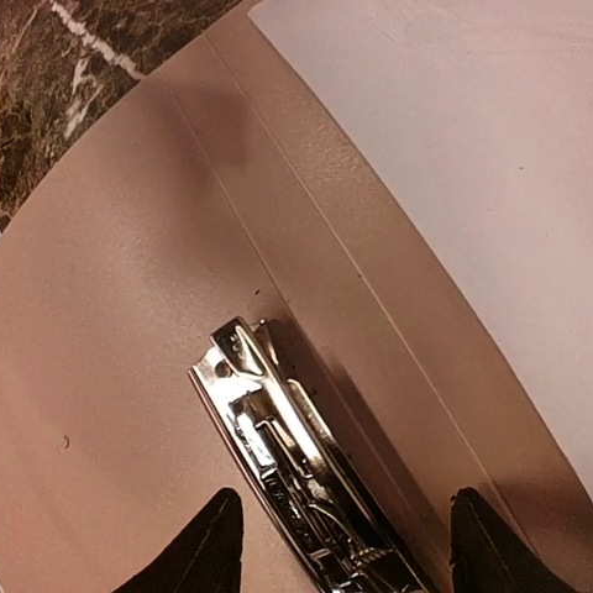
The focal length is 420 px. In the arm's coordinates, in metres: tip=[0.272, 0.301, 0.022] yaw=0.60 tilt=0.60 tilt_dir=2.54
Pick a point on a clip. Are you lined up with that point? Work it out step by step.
Clip: pixel (290, 457)
Where the gripper would land if lowered straight down: (349, 510)
Offset right in the picture: about -0.015 m
Offset up in the picture: about 0.012 m
Picture right, in the arm's axes = (cos(yaw), sin(yaw)) = (cos(0.60), sin(0.60)) = (0.825, 0.565)
Picture up, in the arm's axes = (-sin(yaw), cos(yaw)) = (-0.565, 0.825)
Move = offset right * picture right + offset up * picture up = -0.015 * (0.825, 0.565) + 0.012 * (-0.565, 0.825) = (-0.019, 0.001) m
New position = tip + move = (0.272, 0.301) + (-0.019, 0.001) = (0.253, 0.302) m
Length of the move = sqrt((-0.019)^2 + 0.001^2) = 0.019 m
Lined up (within 0.02 m)? 0.019 < 0.02, so yes
